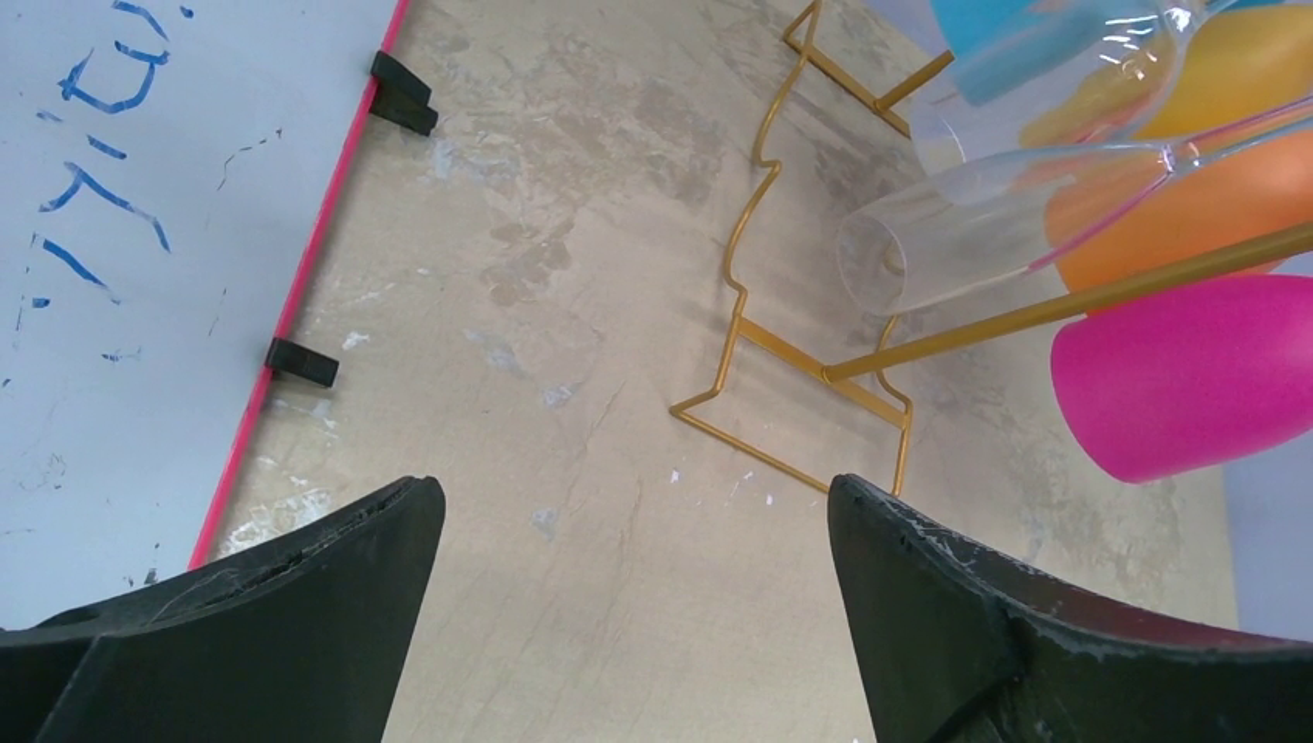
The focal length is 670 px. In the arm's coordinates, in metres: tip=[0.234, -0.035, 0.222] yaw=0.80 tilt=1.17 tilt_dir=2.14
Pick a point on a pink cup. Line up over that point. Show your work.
Pink cup: pixel (1183, 370)
Going straight down, the gripper lands at: (439, 534)
Gap right in the picture: about 0.252 m
Gap up in the picture: about 0.065 m
Picture right, in the arm's axes = (cos(yaw), sin(yaw)) = (cos(0.80), sin(0.80)) = (0.697, 0.717)
Picture up, in the arm's axes = (-sin(yaw), cos(yaw)) = (-0.717, 0.697)
Move = gap right * picture right + gap up * picture up = 0.252 * (0.697, 0.717) + 0.065 * (-0.717, 0.697) = (0.129, 0.226) m
Target = tip + move = (0.234, -0.035) + (0.129, 0.226) = (0.363, 0.191) m
Length of the move = sqrt(0.129^2 + 0.226^2) = 0.260 m
Lined up to begin with (within 0.02 m)? 0.260 >= 0.02, so no
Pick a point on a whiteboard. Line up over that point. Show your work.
Whiteboard: pixel (180, 112)
Going straight down, the gripper lands at: (439, 534)
Gap right in the picture: about -0.121 m
Gap up in the picture: about 0.138 m
Picture right, in the arm's axes = (cos(yaw), sin(yaw)) = (cos(0.80), sin(0.80)) = (0.697, 0.717)
Picture up, in the arm's axes = (-sin(yaw), cos(yaw)) = (-0.717, 0.697)
Move = gap right * picture right + gap up * picture up = -0.121 * (0.697, 0.717) + 0.138 * (-0.717, 0.697) = (-0.183, 0.009) m
Target = tip + move = (0.234, -0.035) + (-0.183, 0.009) = (0.051, -0.026) m
Length of the move = sqrt((-0.183)^2 + 0.009^2) = 0.183 m
Lined up to begin with (within 0.02 m)? 0.183 >= 0.02, so no
